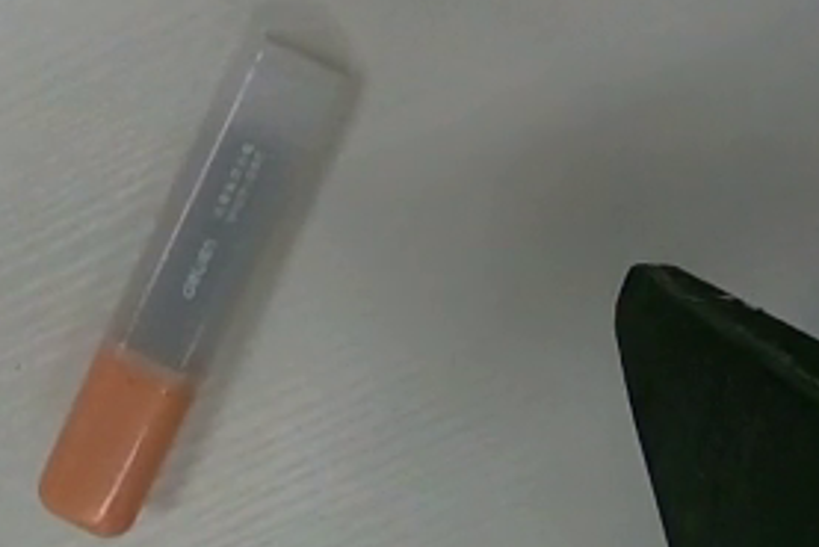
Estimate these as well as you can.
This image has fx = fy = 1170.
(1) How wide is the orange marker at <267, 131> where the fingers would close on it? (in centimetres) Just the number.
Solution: 2.4
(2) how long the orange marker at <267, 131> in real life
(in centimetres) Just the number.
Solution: 11.6
